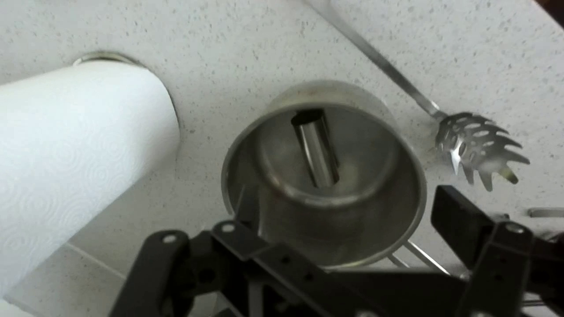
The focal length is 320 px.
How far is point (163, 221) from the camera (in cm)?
46.0
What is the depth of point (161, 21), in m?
0.331
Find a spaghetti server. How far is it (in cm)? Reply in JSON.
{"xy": [475, 145], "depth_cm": 31.5}
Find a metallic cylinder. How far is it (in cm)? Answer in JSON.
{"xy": [317, 152], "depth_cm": 33.4}
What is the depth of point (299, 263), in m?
0.089
